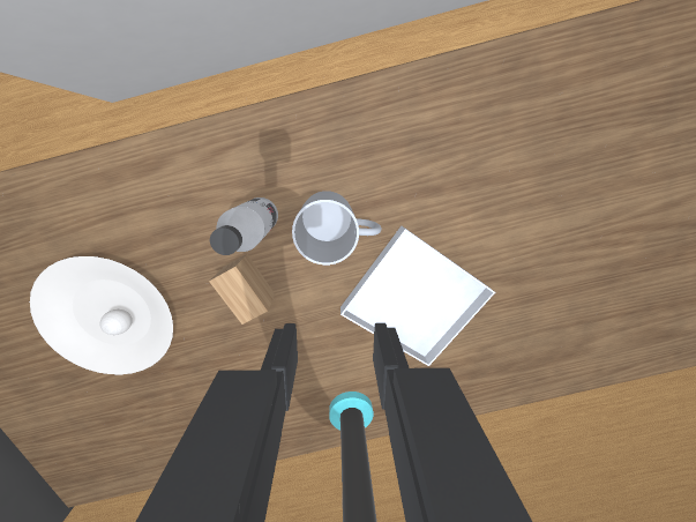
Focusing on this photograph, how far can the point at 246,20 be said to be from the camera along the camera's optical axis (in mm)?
805

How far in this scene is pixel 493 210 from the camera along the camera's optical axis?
0.484 m

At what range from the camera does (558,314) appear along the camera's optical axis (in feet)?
1.830

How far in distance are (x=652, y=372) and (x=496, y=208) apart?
528 millimetres

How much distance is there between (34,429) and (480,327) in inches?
35.84

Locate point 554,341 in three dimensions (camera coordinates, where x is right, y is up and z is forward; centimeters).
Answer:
(40.7, -15.8, 57.7)

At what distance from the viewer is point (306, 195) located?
0.457 meters

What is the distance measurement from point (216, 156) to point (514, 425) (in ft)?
7.245

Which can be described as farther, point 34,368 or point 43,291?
point 34,368

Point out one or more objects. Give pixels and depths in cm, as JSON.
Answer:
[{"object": "block", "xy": [244, 289], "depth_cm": 43.5}, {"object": "plate", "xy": [81, 307], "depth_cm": 49.1}, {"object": "mug", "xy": [328, 229], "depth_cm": 47.3}, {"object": "bottle", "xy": [244, 226], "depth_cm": 32.5}, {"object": "ball", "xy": [116, 322], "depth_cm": 46.3}, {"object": "tray", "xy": [416, 296], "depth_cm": 52.3}]

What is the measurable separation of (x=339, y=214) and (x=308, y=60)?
981mm

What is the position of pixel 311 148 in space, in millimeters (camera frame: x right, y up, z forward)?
(-58, 171, 435)

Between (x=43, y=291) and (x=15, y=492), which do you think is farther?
(x=15, y=492)

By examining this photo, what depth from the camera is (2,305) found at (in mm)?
485

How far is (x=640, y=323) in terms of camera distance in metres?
0.576

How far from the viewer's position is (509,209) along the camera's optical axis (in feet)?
1.590

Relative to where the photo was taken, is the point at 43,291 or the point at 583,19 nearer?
the point at 583,19

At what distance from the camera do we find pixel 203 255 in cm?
47.8
